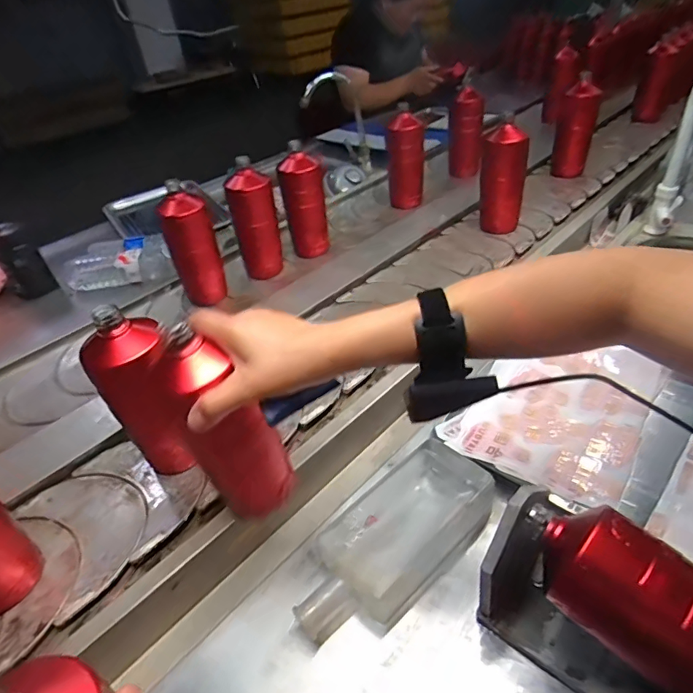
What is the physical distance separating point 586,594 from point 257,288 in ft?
2.346

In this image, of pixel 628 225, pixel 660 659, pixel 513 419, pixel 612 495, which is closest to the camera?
pixel 660 659

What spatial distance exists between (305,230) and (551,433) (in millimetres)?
590

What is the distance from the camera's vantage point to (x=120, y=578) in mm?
474

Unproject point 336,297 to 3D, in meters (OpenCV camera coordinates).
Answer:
(-0.017, -0.086, 0.838)

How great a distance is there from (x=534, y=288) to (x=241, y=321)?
0.222m

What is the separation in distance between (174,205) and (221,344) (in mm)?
462

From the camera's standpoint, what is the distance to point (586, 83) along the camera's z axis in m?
1.004

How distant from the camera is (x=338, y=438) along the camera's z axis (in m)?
0.574

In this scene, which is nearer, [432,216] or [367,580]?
[367,580]

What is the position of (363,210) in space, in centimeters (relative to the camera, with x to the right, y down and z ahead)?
(4.0, -31.9, 112.1)

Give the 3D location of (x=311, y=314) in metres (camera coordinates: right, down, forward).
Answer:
(-0.060, -0.055, 0.813)

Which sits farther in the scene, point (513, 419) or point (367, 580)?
point (513, 419)

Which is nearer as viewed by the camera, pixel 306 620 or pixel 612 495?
pixel 306 620

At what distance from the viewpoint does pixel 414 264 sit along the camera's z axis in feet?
2.910

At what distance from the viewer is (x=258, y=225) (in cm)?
85.2

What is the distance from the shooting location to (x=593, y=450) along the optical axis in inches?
21.71

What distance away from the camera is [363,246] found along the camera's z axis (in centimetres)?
94.1

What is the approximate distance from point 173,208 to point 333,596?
0.606 meters

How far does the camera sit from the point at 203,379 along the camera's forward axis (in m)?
0.385

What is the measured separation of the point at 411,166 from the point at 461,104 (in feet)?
0.875

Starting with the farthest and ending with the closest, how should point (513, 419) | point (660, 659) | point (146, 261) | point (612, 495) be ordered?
point (146, 261), point (513, 419), point (612, 495), point (660, 659)

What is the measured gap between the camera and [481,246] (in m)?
0.926
